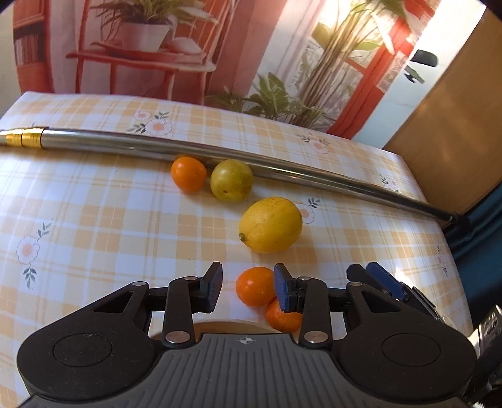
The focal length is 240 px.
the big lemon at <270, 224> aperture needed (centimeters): 6.0
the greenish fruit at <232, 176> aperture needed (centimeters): 4.4
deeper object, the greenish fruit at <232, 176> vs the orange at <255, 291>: greenish fruit
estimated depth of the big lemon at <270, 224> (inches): 8.2
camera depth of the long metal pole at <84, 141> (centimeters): 22.0
